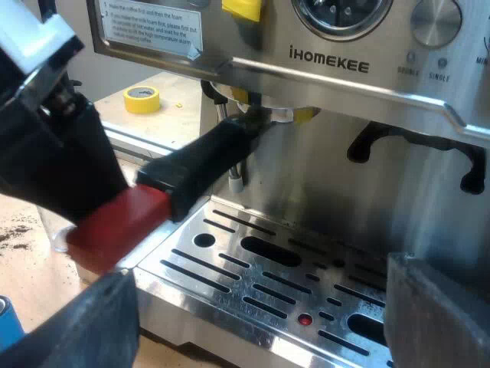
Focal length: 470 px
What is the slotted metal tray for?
Catching drips and spills
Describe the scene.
A stainless steel espresso machine with a gauge, a knob and a slotted drip tray fills most of the view. A black-handled portafilter with red on its end points toward the camera, and dark gripper parts show at the edges. A yellow roll of tape sits on the light wooden surface behind, and dark grounds are scattered at the left.
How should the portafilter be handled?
Hold it by its black handle and keep clear of the metal head, which may be hot.
Judging by the image, how wide do you think the yellow tape roll at x=141, y=98 is? (in inches)
2.1 in, roughly.
